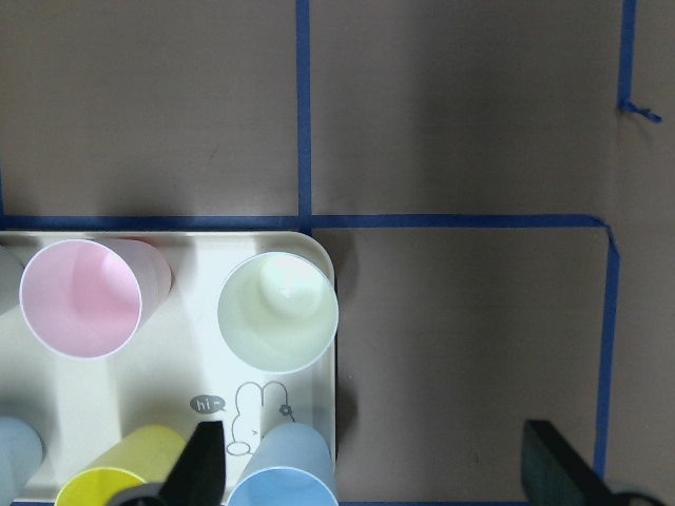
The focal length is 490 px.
Prompt: Can you tell me how I should move the hand, sideways, vertically and forward or back, to get to the pink cup near <81, 299>?
A) right 0.199 meters; up 0.004 meters; forward 0.190 meters
B) left 0.199 meters; up 0.004 meters; forward 0.190 meters
Response: B

Prompt: What's the approach distance from the fingertips to the pale green cup near <277, 312>?
A) 0.227 meters
B) 0.499 meters
Response: A

Prompt: How far do I need to slide sideways to line up with the pale green cup near <277, 312>?
A) left 0.064 meters
B) right 0.064 meters
Response: A

